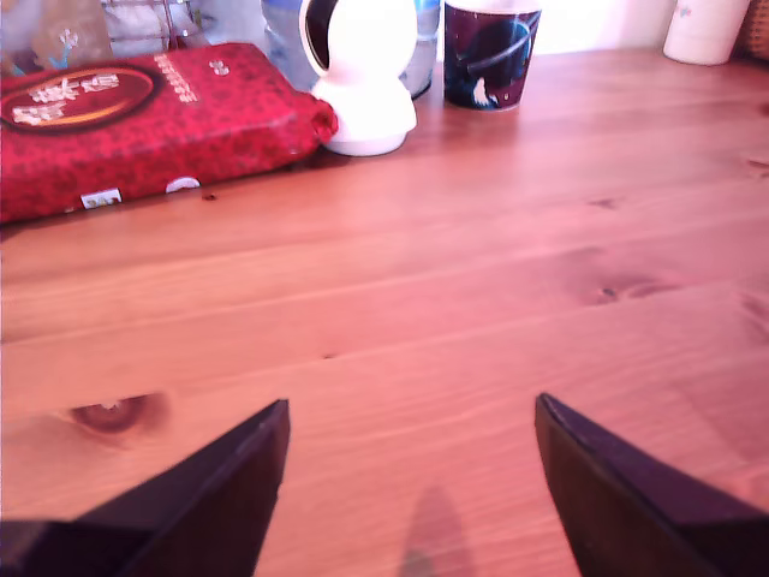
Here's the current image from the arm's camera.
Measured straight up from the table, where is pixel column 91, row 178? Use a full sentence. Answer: Pixel column 91, row 178 is 0.026 metres above the table.
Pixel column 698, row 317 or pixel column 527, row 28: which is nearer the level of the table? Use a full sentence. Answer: Of pixel column 698, row 317 and pixel column 527, row 28, pixel column 698, row 317 is lower.
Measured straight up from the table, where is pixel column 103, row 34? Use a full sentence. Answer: Relative to the table, the height of pixel column 103, row 34 is 0.069 metres.
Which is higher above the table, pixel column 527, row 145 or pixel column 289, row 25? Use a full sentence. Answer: Of pixel column 527, row 145 and pixel column 289, row 25, pixel column 289, row 25 is higher.
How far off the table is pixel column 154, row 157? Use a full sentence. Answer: Pixel column 154, row 157 is 0.033 metres above the table.
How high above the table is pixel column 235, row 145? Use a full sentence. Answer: Pixel column 235, row 145 is 0.032 metres above the table.
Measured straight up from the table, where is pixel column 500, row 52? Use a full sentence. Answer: Relative to the table, the height of pixel column 500, row 52 is 0.052 metres.
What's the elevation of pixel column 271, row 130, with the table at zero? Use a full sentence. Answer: Relative to the table, the height of pixel column 271, row 130 is 0.038 metres.
